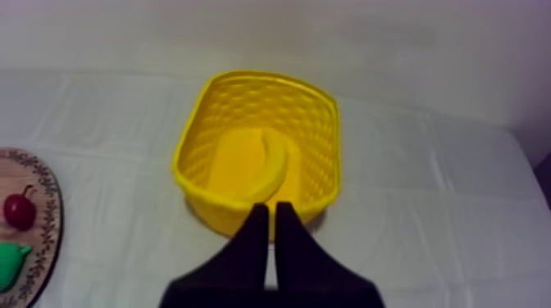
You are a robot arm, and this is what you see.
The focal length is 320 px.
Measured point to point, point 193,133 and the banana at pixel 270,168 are 4.7 in apart.
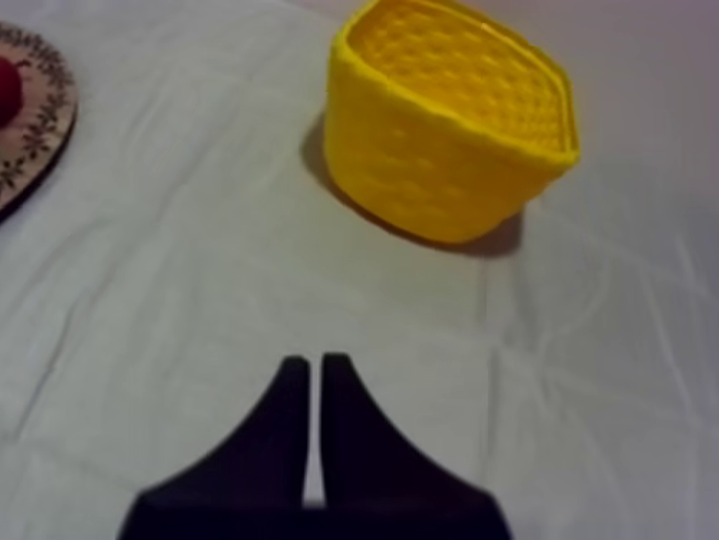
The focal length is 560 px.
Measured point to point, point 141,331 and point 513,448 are 8.6 in apart.
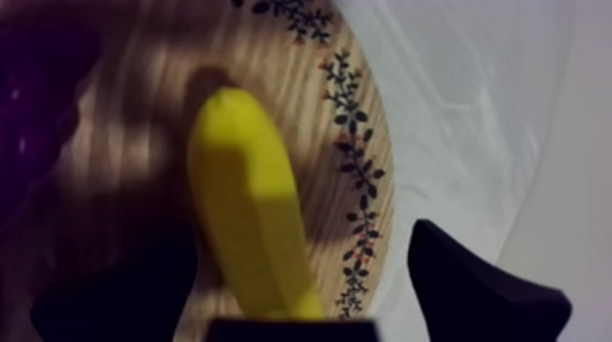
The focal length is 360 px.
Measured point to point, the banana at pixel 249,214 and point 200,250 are 1.9 in apart.
